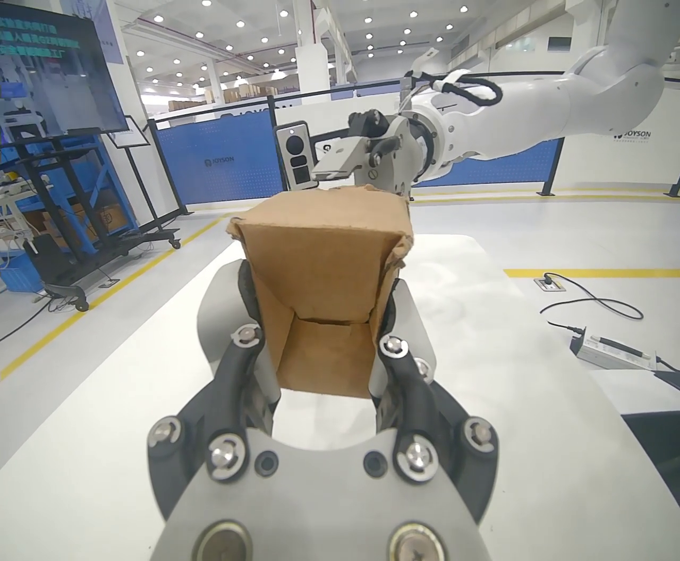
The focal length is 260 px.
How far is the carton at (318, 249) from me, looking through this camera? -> 10.5cm.
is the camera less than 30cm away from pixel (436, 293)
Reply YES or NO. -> NO.
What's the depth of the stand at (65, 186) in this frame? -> 185.4cm.
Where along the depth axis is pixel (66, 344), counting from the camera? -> 132.4cm.
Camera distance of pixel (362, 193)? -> 12.9cm.
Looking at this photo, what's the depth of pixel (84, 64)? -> 159.1cm.
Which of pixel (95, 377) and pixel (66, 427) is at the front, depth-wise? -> Pixel (66, 427).
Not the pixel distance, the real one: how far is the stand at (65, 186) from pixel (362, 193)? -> 278.9cm.
